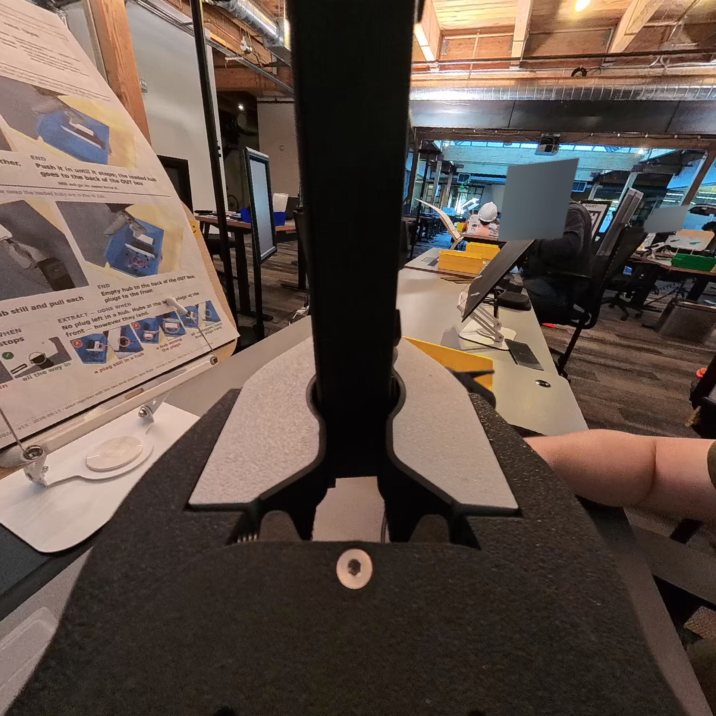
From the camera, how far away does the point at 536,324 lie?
124.4 cm

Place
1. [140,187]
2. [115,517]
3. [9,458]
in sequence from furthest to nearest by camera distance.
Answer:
[140,187], [9,458], [115,517]

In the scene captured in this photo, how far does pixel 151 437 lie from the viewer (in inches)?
17.72

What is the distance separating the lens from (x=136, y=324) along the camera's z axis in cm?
33.8

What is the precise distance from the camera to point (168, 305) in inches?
14.68

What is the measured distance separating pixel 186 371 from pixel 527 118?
266.70 inches

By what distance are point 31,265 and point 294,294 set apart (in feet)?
10.95

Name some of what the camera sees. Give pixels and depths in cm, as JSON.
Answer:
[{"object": "instruction sheet", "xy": [97, 251], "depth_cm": 31.0}, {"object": "tall black bar", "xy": [350, 194], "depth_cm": 5.9}]

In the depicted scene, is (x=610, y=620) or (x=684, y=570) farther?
(x=684, y=570)

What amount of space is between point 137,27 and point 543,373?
232.37 inches

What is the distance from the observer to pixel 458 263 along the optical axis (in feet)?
6.53

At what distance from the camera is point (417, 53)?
4.75 meters

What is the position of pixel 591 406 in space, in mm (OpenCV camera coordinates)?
(1520, 317, 1957)

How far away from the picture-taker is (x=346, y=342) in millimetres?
76

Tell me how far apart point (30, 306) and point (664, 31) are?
717.3 centimetres

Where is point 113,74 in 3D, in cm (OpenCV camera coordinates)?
(-168.9, -196.2, 207.8)

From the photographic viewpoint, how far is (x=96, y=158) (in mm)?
323

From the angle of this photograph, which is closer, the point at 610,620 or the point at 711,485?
the point at 610,620
